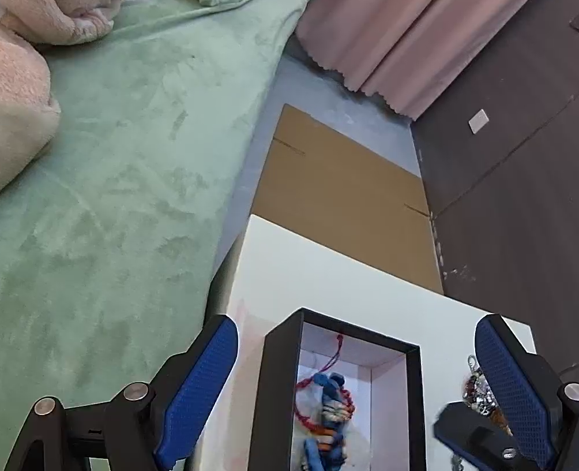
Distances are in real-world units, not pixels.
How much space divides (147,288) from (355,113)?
1447mm

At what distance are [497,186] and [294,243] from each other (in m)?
0.98

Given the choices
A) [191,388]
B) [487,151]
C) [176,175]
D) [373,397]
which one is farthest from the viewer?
[487,151]

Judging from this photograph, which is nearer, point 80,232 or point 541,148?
point 80,232

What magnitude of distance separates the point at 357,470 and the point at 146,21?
0.56 m

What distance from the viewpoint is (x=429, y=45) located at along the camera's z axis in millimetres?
1302

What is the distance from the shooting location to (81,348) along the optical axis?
0.626ft

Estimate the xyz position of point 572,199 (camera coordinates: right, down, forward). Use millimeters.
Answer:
(750, -92, 727)

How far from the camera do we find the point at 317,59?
149.2 centimetres

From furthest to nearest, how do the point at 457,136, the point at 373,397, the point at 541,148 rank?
the point at 457,136
the point at 541,148
the point at 373,397

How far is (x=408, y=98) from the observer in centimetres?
151.8

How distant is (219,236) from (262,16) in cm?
52.2

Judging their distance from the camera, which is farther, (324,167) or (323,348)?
(324,167)

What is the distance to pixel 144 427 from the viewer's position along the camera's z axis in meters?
0.07

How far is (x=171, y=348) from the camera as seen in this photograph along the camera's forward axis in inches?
8.91

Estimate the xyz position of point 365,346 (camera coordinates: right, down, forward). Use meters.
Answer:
(0.054, 0.083, 0.250)

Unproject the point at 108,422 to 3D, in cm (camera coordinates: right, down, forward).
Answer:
(-4.4, 4.2, 6.6)

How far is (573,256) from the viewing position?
0.68m

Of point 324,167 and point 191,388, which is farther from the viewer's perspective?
point 324,167

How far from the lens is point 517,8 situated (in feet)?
3.55

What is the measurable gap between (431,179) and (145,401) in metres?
1.47

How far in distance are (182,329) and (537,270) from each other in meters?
0.90

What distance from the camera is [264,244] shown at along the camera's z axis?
1.018 ft
